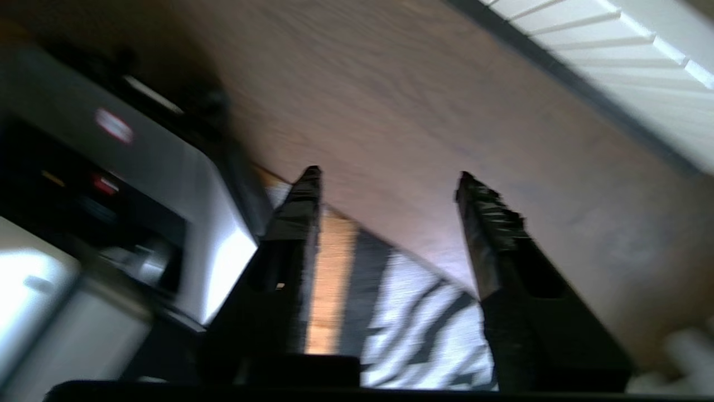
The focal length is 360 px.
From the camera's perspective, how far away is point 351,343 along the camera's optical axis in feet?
2.65

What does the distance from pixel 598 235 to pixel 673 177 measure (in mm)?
146

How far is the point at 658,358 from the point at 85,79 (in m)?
1.10

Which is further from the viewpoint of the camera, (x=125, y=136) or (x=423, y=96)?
(x=423, y=96)

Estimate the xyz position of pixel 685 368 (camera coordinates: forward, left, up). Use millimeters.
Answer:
(724, -669, -341)

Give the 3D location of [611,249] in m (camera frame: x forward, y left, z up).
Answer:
(0.663, -0.473, -0.088)

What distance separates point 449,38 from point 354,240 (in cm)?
39.4

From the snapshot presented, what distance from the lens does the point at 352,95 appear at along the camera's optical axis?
61.4cm

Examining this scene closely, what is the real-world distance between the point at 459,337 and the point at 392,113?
19.10 inches

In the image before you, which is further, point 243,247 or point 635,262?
point 635,262

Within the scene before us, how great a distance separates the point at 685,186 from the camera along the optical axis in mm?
592

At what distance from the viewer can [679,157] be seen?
22.68 inches

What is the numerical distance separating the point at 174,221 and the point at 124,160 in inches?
3.80

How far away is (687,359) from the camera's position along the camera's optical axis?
0.73 metres

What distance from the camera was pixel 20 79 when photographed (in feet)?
1.40

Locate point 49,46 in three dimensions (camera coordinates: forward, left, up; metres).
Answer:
(0.415, 0.360, 0.181)

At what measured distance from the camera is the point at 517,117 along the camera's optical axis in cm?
58.9

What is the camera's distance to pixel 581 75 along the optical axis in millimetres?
553

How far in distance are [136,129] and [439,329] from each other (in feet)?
2.15

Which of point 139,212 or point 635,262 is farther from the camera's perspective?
point 635,262

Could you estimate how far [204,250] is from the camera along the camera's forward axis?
1.581 feet
